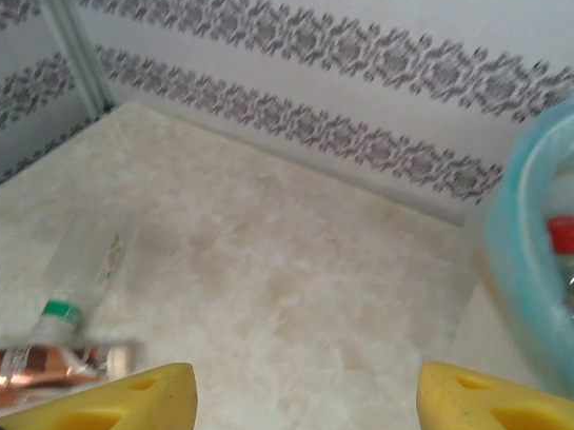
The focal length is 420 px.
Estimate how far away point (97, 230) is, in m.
0.51
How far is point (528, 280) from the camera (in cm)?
17.0
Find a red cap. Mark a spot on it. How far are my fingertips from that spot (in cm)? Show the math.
Where the fingertips would meet: at (307, 383), depth ≈ 9.3 cm
Red cap: at (572, 232), depth ≈ 28.6 cm
Forward = object depth - fingertip depth = 28.6 - 9.3 = 19.3 cm
Right of the fingertips ≈ 18.6 cm
Down from the fingertips ≈ -3.1 cm
Distance = √(forward² + right² + down²) = √(19.3² + 18.6² + (-3.1)²) = 27.0 cm
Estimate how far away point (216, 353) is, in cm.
46.2
